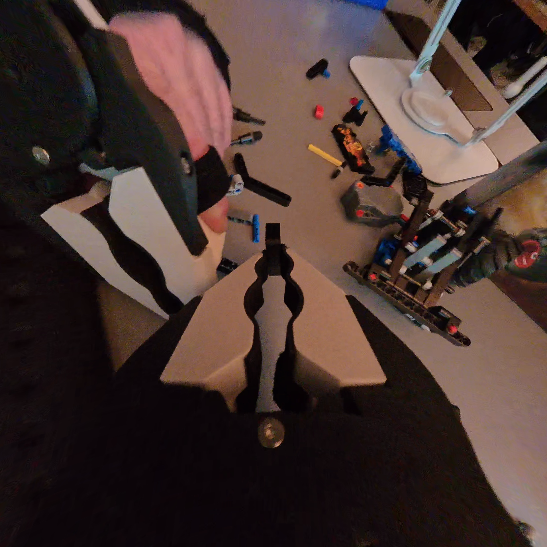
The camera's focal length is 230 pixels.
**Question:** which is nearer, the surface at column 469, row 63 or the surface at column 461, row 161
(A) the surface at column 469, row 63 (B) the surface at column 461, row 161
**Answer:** (B) the surface at column 461, row 161

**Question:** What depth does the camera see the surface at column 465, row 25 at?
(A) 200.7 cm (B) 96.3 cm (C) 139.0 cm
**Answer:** (C) 139.0 cm

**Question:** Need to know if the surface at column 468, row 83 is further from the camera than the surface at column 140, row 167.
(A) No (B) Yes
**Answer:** (B) Yes

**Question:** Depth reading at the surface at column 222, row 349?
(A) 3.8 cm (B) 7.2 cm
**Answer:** (B) 7.2 cm

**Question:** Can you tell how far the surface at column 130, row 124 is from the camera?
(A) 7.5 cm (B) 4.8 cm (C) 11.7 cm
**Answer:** (A) 7.5 cm

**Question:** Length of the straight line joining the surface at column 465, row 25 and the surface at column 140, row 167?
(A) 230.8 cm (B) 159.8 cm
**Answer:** (A) 230.8 cm

